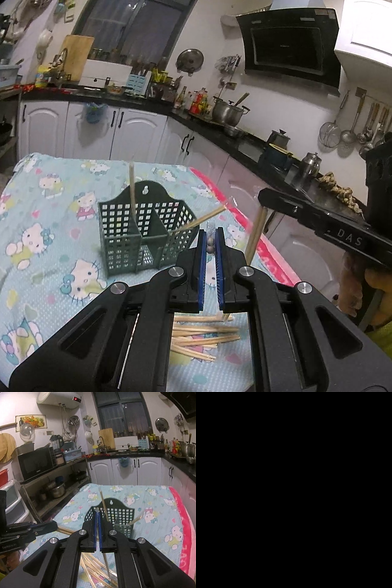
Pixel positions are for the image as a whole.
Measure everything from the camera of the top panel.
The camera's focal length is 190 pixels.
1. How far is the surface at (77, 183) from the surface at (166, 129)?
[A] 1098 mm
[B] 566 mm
[A] 1098 mm
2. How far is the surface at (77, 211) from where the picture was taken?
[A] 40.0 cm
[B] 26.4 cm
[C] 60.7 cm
[A] 40.0 cm
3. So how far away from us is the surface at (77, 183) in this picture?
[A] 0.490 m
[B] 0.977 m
[A] 0.490 m
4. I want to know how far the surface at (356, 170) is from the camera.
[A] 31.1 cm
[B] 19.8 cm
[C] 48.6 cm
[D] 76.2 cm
[D] 76.2 cm
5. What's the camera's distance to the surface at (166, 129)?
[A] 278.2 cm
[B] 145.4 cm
[B] 145.4 cm
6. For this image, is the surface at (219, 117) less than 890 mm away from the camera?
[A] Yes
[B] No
[B] No
